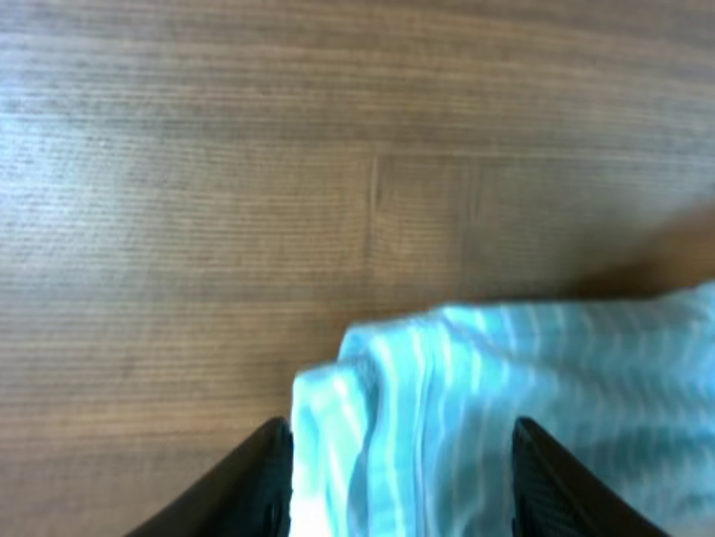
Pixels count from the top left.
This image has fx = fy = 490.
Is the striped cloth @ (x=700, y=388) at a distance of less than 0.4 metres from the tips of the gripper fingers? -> yes
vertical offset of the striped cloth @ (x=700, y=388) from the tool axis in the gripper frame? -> down 0.059 metres
